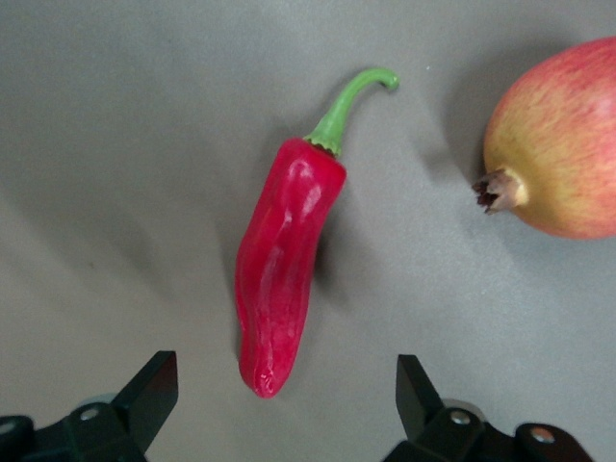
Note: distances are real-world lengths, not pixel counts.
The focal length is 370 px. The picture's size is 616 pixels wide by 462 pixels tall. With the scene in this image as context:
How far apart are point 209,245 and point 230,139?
0.056 m

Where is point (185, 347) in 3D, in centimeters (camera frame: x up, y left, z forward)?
(-6.4, 7.2, 21.2)

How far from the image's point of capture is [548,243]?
0.188 m

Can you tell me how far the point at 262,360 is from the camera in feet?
0.588

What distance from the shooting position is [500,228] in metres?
0.187

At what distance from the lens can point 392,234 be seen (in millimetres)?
190

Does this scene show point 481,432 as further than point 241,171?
No

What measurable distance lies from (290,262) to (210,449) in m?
0.150

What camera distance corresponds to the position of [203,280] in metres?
0.202

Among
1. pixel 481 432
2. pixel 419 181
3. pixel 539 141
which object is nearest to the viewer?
pixel 481 432

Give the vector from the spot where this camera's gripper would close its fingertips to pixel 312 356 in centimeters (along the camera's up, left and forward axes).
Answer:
(-0.6, -1.1, 4.4)

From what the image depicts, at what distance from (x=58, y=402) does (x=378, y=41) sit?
27.1 centimetres

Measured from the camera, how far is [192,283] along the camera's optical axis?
0.665 ft

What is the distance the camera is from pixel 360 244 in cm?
19.2

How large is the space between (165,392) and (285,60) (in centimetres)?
15.1

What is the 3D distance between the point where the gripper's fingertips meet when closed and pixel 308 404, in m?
0.065

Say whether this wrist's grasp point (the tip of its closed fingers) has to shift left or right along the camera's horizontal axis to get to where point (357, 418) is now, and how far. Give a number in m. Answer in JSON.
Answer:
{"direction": "right", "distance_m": 0.038}

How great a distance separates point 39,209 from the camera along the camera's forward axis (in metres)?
0.196

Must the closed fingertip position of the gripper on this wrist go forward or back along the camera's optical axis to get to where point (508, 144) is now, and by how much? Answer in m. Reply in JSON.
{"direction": "back", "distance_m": 0.023}

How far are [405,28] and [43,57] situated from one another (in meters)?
0.171

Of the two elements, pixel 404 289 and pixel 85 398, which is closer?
pixel 404 289

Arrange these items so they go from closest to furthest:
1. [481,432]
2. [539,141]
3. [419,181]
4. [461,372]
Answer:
[481,432] → [539,141] → [419,181] → [461,372]

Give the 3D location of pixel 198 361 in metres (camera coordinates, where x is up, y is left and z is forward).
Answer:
(-0.073, 0.065, 0.214)

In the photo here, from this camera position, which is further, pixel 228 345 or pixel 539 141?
pixel 228 345

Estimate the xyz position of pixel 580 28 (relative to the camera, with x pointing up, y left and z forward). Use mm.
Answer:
(92, -120, 165)

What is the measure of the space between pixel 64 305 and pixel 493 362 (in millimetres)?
242

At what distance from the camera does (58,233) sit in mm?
199
